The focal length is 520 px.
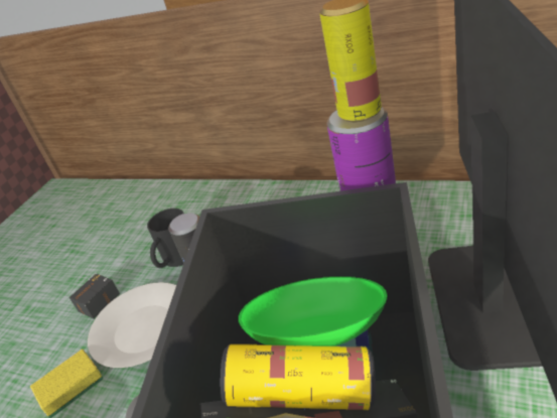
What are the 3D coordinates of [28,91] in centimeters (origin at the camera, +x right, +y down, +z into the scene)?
(-61.2, -28.9, 124.5)

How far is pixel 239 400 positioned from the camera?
0.45 m

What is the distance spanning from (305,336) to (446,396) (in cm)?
13.2

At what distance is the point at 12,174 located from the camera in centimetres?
125.3

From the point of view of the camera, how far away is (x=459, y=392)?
632 millimetres

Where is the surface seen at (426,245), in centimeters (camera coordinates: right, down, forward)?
(23.9, 5.8, 84.5)

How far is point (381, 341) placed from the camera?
0.71m

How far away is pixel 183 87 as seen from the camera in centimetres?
108.3

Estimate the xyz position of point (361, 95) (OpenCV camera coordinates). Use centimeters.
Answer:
(9.5, -13.1, 59.3)

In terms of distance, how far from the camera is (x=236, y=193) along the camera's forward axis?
109.8cm

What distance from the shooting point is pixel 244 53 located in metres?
0.99

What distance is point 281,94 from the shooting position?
1.02 metres

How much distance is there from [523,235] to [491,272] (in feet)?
0.41

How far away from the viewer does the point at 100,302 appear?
34.85 inches

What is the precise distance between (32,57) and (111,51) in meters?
0.23
